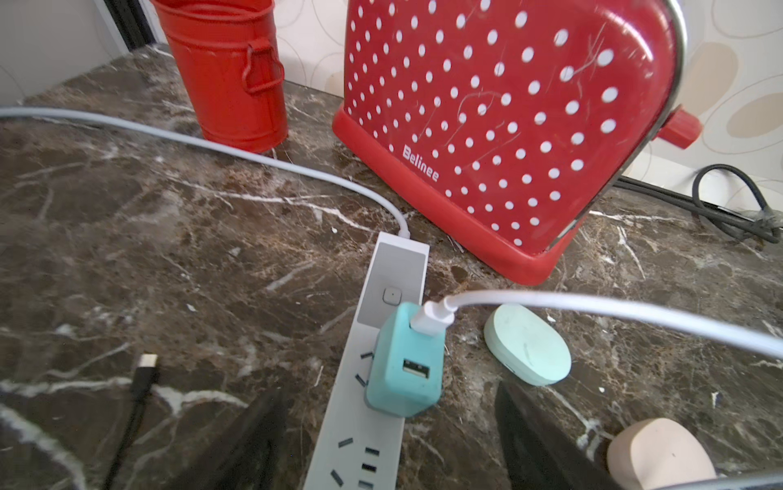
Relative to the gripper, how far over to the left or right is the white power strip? The arm's lateral step to align the jaws with the white power strip is 16 millimetres left.
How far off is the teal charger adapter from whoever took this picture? Along the camera's viewing axis, the teal charger adapter is 116 millimetres out.
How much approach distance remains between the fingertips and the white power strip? The gripper's remaining advance to be level with the white power strip is 23 millimetres.
